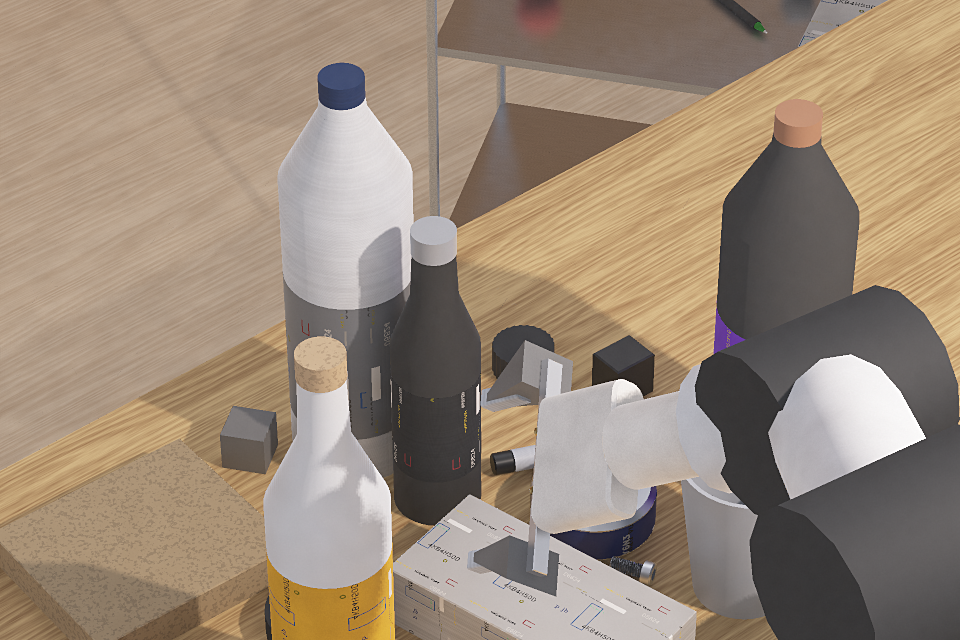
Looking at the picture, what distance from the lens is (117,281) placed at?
12.110 feet

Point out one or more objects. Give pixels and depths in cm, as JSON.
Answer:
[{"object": "bottle", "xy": [435, 383], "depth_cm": 196.4}]

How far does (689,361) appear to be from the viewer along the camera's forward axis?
2.177m

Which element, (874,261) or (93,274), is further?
(93,274)

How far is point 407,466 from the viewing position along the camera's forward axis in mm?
2021

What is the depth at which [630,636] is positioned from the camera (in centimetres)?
189.6

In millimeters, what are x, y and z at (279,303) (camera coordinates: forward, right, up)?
(3658, -243, 20)

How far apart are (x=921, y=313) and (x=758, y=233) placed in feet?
1.328

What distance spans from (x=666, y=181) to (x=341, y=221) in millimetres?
474

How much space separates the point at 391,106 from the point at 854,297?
8.144 ft

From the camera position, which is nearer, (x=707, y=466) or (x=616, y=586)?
(x=707, y=466)

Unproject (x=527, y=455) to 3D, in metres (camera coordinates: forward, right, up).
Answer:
(2.079, 0.033, -0.093)

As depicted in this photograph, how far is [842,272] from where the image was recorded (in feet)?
6.317

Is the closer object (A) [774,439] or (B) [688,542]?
(A) [774,439]

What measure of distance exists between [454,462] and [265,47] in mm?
2135

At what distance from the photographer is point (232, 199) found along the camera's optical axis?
12.526 feet

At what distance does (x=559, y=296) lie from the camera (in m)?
2.235

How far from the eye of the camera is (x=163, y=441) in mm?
2112
